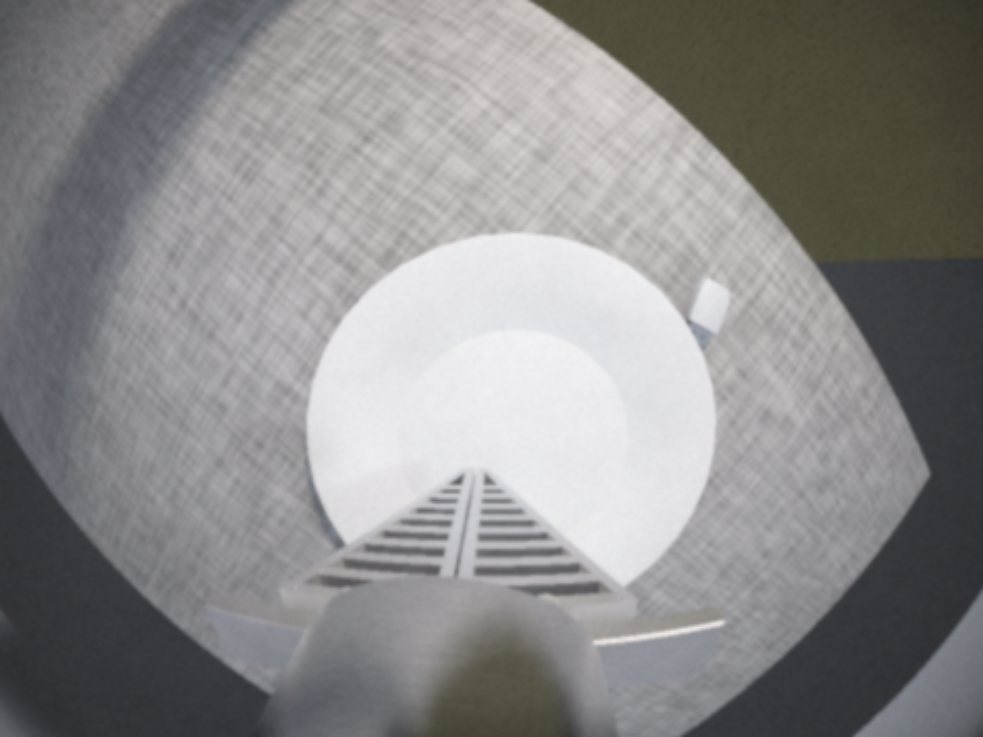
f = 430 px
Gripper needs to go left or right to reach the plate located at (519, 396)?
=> Right.
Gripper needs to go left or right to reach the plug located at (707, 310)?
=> Right.
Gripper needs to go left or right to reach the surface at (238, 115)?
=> Left.
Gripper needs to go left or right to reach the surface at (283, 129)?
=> Left.
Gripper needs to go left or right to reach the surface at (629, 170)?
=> Right.
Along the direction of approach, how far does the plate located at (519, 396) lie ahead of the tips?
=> 0.069 m.
